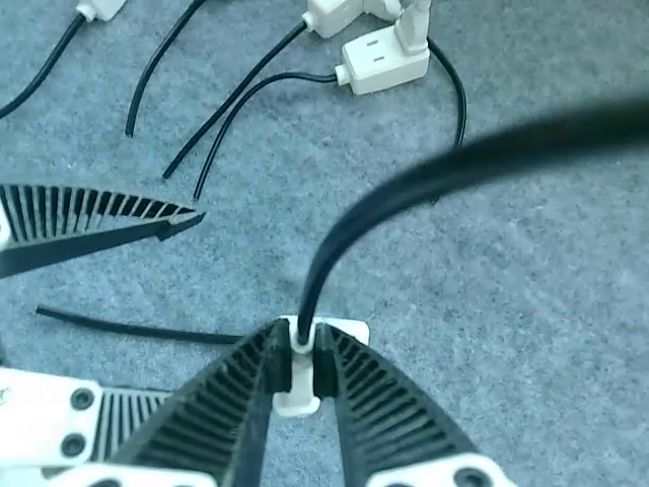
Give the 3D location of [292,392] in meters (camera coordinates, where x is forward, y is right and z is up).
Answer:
(0.129, -0.012, -0.041)

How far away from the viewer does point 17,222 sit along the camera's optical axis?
0.383ft

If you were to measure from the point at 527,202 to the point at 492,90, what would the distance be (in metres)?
0.08

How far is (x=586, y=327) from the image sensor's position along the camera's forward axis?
243 mm

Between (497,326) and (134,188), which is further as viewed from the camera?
(134,188)

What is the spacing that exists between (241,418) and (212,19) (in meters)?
0.30

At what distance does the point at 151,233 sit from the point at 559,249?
0.21 metres

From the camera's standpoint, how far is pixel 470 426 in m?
0.23

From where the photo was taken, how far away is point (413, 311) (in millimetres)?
250

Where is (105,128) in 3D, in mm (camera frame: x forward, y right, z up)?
(298, -149, 76)

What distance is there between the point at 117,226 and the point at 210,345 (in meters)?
0.13

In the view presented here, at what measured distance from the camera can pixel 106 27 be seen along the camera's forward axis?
321mm

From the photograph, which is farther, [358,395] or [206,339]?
[206,339]

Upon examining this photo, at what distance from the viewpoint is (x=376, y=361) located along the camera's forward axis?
10.7 cm

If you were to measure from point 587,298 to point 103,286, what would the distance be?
0.27 metres

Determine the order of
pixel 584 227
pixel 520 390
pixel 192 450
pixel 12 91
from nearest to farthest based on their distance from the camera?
pixel 192 450 < pixel 520 390 < pixel 584 227 < pixel 12 91

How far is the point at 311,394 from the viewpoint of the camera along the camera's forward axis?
129mm

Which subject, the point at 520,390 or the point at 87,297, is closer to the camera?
the point at 520,390

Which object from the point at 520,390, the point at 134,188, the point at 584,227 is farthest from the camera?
the point at 134,188

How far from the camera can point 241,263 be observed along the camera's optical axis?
0.871 ft

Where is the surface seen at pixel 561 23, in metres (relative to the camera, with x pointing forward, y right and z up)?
(0.296, 0.145, 0.143)

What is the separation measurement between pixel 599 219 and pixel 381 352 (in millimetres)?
144

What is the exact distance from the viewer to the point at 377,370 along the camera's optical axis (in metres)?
0.10
